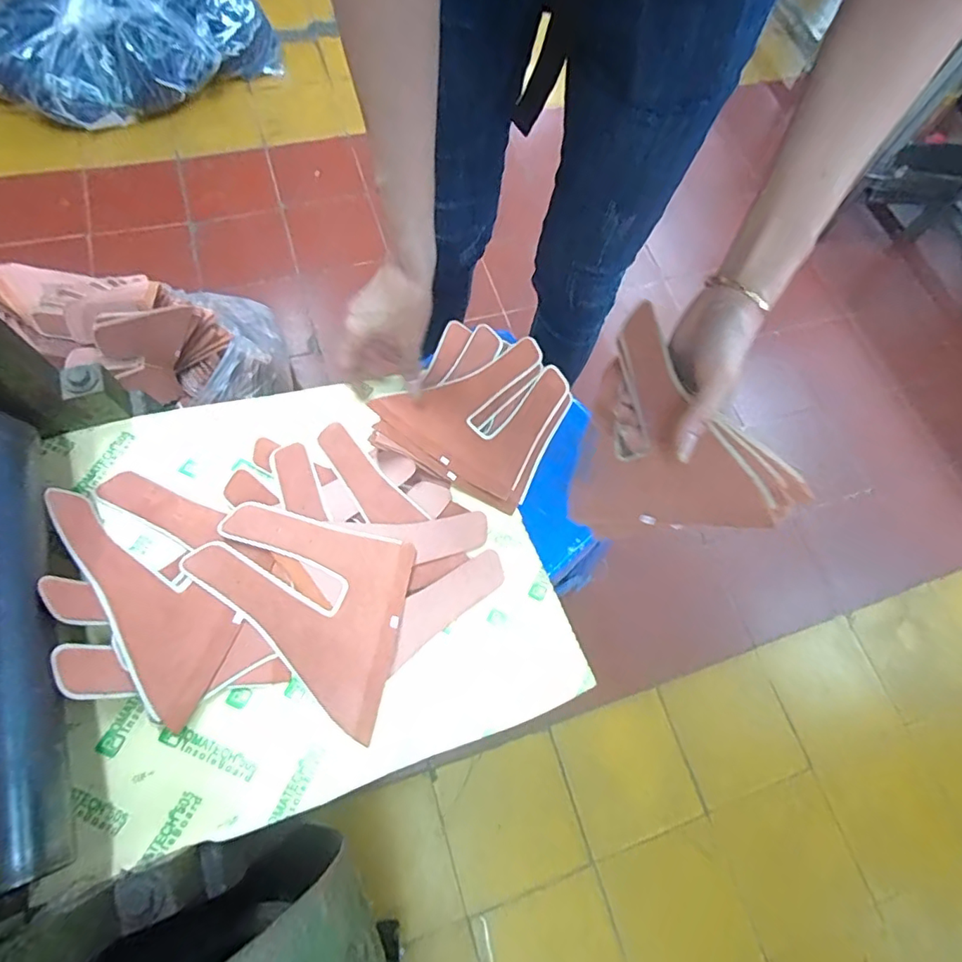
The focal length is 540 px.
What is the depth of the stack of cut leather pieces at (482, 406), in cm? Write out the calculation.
Edges: (367, 403), (530, 484)
True size ≈ 18.2 cm
Apparent size = √((530 − 367)² + (484 − 403)²) = 182 px
Distance = focal length × true size ÷ apparent size = 540 × 18.2 ÷ 182 = 54.0 cm
